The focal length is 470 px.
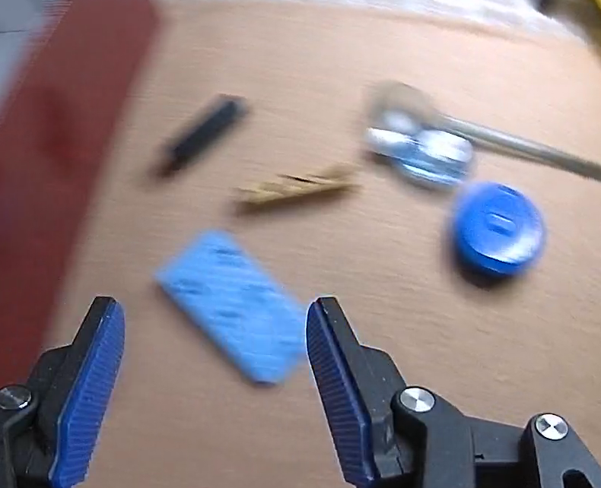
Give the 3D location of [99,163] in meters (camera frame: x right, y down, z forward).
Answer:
(-0.114, -0.045, 0.248)

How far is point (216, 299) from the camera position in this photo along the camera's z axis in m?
0.225

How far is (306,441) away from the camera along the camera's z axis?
207 mm

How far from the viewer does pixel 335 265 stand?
24.0 cm

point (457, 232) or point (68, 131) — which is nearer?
point (68, 131)

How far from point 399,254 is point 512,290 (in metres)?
0.066

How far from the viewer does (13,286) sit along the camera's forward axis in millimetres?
182

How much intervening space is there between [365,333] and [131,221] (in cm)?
13.9

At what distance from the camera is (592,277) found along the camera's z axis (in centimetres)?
23.5

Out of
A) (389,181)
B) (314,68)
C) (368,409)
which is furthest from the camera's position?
(314,68)

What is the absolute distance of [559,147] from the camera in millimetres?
266

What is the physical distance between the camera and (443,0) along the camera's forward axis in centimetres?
31.9

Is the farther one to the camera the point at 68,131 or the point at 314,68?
the point at 314,68

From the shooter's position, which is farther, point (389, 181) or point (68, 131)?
point (389, 181)

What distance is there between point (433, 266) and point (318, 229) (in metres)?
0.064

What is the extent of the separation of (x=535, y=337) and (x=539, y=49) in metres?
0.212

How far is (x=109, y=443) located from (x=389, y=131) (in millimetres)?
222

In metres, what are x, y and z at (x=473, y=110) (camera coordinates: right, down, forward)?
(0.113, -0.080, 0.276)

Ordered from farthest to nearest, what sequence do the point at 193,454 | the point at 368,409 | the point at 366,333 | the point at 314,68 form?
1. the point at 314,68
2. the point at 366,333
3. the point at 193,454
4. the point at 368,409

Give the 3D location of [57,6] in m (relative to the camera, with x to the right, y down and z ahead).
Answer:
(-0.110, -0.110, 0.176)

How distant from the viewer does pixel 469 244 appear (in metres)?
0.230

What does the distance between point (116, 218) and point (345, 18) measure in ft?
0.693

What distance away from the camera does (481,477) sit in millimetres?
74
